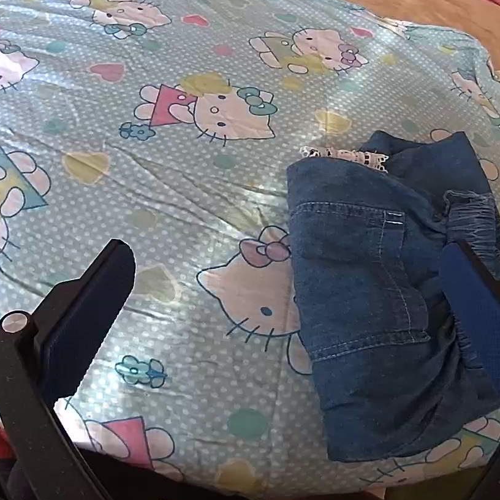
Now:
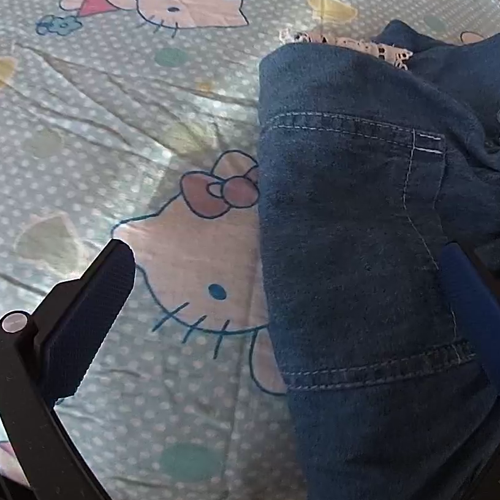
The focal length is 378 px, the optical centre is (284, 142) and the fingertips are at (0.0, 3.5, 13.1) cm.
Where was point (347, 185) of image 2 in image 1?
[343, 245]
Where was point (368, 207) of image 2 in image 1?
[356, 257]
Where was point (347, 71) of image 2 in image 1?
[343, 176]
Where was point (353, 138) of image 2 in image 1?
[347, 217]
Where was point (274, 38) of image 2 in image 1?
[293, 147]
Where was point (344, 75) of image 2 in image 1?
[341, 178]
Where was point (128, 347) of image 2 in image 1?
[210, 346]
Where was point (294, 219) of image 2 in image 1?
[313, 264]
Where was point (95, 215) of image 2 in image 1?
[185, 265]
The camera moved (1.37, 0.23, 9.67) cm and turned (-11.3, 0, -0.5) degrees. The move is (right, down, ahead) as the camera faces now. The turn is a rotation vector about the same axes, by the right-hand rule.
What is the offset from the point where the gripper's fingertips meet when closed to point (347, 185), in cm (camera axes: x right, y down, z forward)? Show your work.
In image 1: (343, 245)
Lens distortion: too large to triangulate
Estimated depth ≈ 13.0 cm
Right of the camera = (x - centre x) * depth / focal length = (347 - 284) * 13.0 / 378 = 2.2 cm
Down from the camera = (y - centre y) * depth / focal length = (185 - 142) * 13.0 / 378 = 1.5 cm
From the fingertips = (right, down, depth) - fingertips = (2.2, 1.5, 13.0) - (0.0, 3.5, 13.1) = (2.2, -2.0, -0.1) cm
Is that point where the fingertips would close? no
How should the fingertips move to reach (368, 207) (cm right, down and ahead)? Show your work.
In image 1: (356, 257)
Lens distortion: too large to triangulate
Estimated depth ≈ 12.7 cm
Right of the camera = (x - centre x) * depth / focal length = (368 - 284) * 12.7 / 378 = 2.8 cm
Down from the camera = (y - centre y) * depth / focal length = (207 - 142) * 12.7 / 378 = 2.2 cm
From the fingertips = (right, down, depth) - fingertips = (2.8, 2.2, 12.7) - (0.0, 3.5, 13.1) = (2.8, -1.3, -0.4) cm
Is that point where the fingertips would close? maybe
